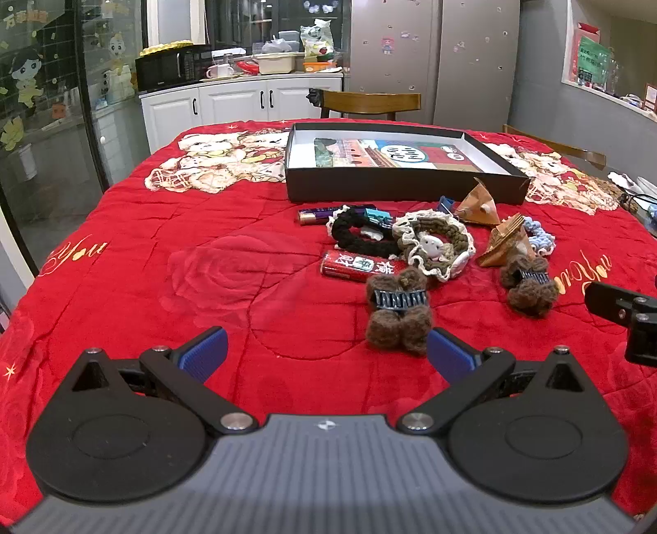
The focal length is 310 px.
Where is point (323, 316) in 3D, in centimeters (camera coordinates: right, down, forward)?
(-0.4, 4.1, 21.5)

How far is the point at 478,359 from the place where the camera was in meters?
0.093

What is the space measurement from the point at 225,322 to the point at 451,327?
0.530 ft

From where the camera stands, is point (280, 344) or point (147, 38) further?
point (147, 38)

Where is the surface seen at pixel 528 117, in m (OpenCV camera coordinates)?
(1.089, -0.766, 1.284)

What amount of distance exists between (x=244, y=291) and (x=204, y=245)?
0.265ft

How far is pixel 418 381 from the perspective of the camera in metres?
0.173

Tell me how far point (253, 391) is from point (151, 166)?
45.1cm

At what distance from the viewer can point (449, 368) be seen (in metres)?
0.110

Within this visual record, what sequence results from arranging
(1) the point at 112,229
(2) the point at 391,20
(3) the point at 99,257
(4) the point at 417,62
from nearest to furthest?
(3) the point at 99,257, (1) the point at 112,229, (2) the point at 391,20, (4) the point at 417,62

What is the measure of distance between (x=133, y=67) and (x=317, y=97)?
156.0 centimetres

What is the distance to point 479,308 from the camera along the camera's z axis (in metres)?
0.217

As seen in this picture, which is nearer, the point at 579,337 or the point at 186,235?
the point at 579,337

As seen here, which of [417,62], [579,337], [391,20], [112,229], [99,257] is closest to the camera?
[579,337]

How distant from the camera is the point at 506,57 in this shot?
118.4cm

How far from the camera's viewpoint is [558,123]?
3.532 ft

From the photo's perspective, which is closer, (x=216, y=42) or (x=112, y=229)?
(x=112, y=229)

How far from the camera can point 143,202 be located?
1.162ft

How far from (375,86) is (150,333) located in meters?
1.519

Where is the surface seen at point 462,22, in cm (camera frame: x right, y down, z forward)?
(67.3, -118.4, 109.4)

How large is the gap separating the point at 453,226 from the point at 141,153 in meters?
2.338

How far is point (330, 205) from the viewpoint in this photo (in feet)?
1.122

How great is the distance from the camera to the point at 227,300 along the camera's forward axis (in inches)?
8.88
